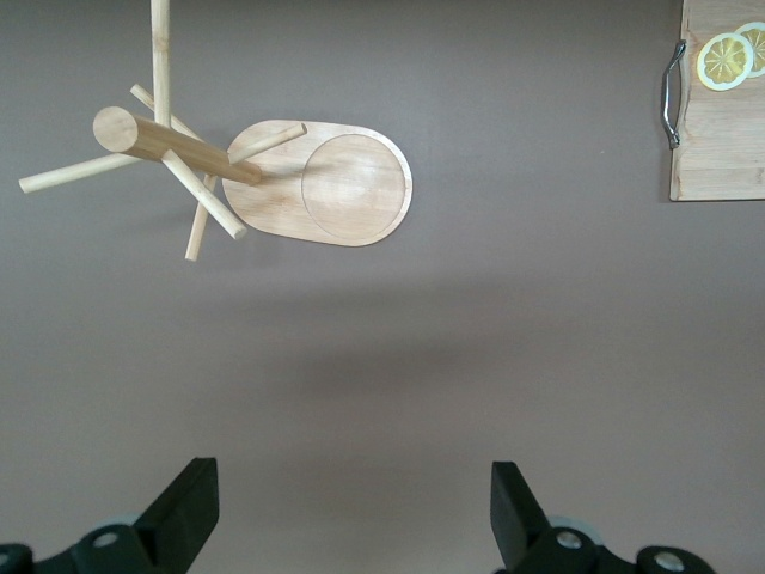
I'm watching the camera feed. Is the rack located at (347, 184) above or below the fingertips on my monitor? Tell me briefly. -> In the photo, the rack located at (347, 184) is above the fingertips.
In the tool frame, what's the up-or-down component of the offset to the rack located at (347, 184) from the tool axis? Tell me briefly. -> Should be 15.3 cm up.
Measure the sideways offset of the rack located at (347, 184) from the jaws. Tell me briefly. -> Around 3.6 cm to the left.
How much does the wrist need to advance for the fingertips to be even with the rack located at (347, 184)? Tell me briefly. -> The rack located at (347, 184): 38.8 cm.
